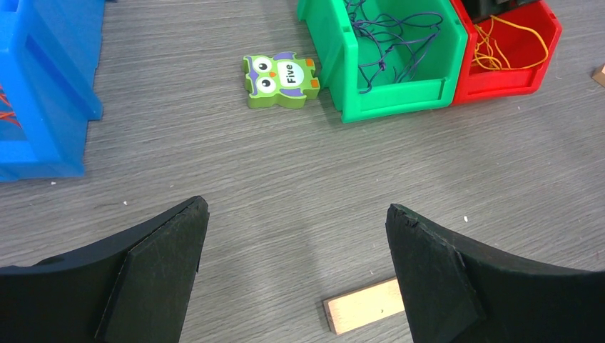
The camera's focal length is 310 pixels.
the wooden block at (366, 305) side relative to gripper (left/right) = Right.
the green bin at (425, 93) L/R of the jaws = Right.
left or right from the jaws to the green owl block at (282, 82) = Left.
TCP approach distance the green bin at (425, 93) = 0.16 m.
